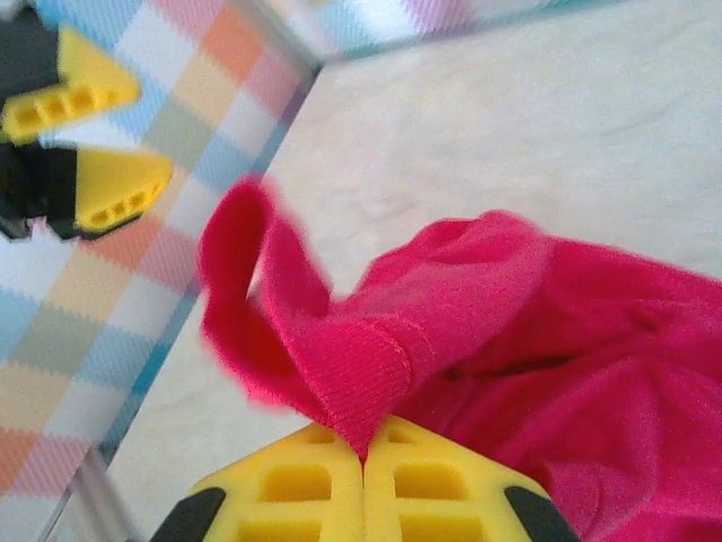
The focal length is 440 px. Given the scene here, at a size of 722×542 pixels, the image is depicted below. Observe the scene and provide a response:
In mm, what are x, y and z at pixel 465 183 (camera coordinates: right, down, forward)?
(109, -89, 442)

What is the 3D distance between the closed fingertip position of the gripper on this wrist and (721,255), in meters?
0.30

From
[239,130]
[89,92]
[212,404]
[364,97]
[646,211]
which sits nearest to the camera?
[89,92]

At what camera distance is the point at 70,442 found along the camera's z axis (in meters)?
0.65

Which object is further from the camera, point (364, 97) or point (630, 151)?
point (364, 97)

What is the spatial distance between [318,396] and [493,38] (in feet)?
1.79

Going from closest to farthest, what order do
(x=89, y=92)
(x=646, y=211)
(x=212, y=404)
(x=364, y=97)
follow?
(x=89, y=92) < (x=646, y=211) < (x=212, y=404) < (x=364, y=97)

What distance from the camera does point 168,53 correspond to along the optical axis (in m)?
0.65

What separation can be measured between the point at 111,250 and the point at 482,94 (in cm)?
54.3

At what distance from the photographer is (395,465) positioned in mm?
70

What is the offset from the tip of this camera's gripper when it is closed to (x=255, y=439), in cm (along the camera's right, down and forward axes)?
(-10.7, 14.1, 37.3)

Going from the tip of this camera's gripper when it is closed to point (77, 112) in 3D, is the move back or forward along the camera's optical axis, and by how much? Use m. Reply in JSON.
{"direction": "forward", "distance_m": 0.111}

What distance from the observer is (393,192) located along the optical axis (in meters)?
0.50

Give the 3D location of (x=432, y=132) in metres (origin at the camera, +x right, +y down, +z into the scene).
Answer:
(0.088, -0.159, 0.505)

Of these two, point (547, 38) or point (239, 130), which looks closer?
point (547, 38)

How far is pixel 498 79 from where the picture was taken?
478 millimetres

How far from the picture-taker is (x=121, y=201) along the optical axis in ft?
0.87

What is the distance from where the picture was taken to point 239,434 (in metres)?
0.48

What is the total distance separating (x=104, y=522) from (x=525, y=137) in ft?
2.22

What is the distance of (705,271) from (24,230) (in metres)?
0.42

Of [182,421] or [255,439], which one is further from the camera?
[182,421]

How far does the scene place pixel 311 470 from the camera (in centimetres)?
7.1

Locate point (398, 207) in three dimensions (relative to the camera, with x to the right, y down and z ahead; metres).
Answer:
(0.047, -0.071, 0.486)

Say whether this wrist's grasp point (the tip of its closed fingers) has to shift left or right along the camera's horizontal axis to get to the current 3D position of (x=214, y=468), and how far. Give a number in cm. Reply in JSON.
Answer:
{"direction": "left", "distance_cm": 15.7}

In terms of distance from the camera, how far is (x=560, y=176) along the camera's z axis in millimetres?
380

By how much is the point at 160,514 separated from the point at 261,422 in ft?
0.58

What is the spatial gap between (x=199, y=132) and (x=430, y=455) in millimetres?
723
